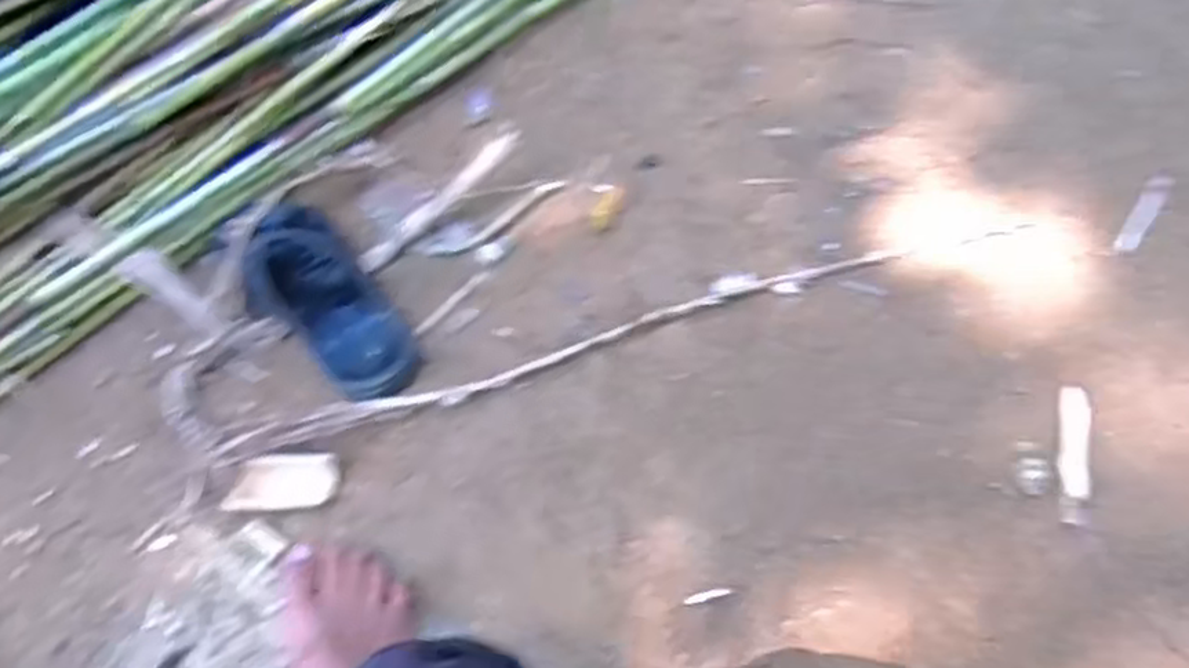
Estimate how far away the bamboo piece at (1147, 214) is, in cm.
97.0
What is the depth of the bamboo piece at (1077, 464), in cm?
82.3
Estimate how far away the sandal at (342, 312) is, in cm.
93.2
